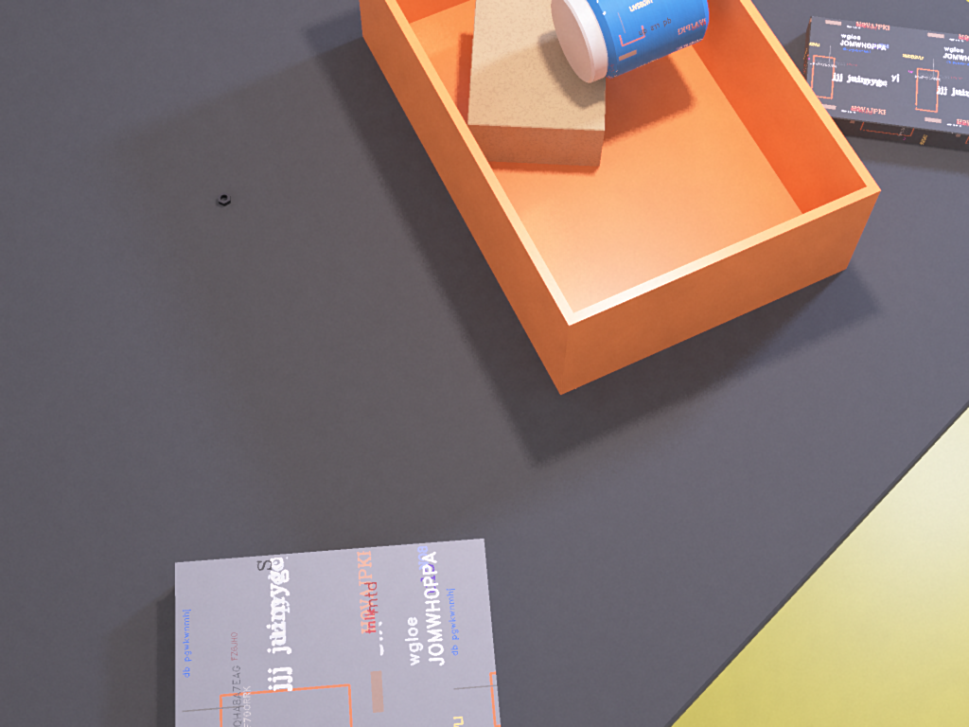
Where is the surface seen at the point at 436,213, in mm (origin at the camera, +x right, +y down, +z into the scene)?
(-39, -123, 1307)

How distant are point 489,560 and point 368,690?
0.138m

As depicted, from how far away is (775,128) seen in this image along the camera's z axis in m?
1.287

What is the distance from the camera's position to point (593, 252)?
4.227 feet

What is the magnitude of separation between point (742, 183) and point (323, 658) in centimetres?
52.5

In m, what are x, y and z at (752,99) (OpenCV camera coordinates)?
(0.221, -0.217, 1.306)

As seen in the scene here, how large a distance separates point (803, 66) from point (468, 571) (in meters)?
0.544

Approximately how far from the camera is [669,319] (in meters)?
1.206

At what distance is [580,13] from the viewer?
1227 millimetres

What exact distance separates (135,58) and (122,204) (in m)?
0.147

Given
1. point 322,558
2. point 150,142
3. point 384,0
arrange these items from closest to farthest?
point 322,558
point 384,0
point 150,142

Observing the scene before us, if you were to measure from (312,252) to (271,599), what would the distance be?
30.3 cm

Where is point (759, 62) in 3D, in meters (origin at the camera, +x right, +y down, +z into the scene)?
(0.219, -0.240, 1.265)

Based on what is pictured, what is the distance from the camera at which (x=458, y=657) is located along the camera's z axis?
43.95 inches

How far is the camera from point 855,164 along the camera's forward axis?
1.188 metres

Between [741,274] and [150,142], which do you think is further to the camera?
[150,142]

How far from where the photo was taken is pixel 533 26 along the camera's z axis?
1318 millimetres

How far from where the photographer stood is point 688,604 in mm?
1165

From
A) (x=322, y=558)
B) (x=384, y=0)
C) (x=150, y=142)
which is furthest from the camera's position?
(x=150, y=142)

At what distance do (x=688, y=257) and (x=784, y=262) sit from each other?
3.85 inches

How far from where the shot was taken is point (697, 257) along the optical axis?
1.287 meters

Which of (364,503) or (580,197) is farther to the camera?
(580,197)
